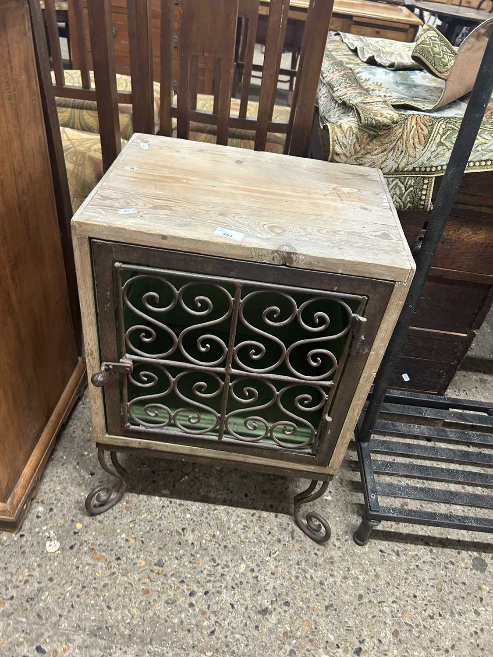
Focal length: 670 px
Taking depth into account, the door latch at (110, 370) and the scrolled metal foot at (312, 517) are 0.492 m apart.
When the wrought iron scroll door panel at (231, 351) and point (432, 326) are compared by camera distance, the farther is point (432, 326).
A straight line from point (13, 141) to the wrought iron scroll door panel at (231, 351) would be 0.466 m long.
Of the scrolled metal foot at (312, 517) and point (13, 141), the more distant from the viewpoint is the scrolled metal foot at (312, 517).
Comparing point (433, 304) with the door latch at (110, 370), the nearer to the camera is the door latch at (110, 370).
The pine plank top at (248, 207) and point (433, 304) are 0.575 m apart.
The pine plank top at (248, 207) sits 0.994 m from the camera.
